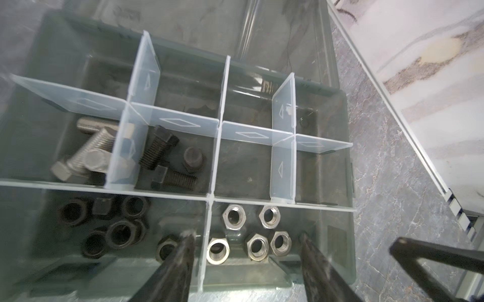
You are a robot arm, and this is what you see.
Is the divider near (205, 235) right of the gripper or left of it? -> left
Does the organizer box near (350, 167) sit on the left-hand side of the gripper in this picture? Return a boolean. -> false
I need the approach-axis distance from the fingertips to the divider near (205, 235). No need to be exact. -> 27 mm
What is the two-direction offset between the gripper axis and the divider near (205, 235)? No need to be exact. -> left by 31 mm and down by 26 mm
